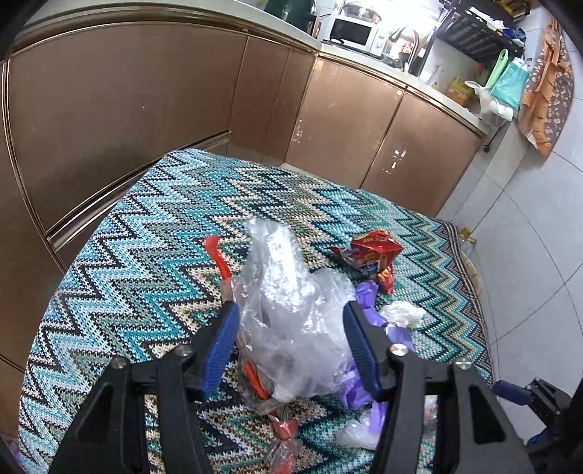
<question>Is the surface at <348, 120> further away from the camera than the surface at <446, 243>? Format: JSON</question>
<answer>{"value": true}</answer>
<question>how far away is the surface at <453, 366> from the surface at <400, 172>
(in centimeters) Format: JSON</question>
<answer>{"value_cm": 118.8}</answer>
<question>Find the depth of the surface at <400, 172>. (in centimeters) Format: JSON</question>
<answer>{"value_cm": 106.4}</answer>
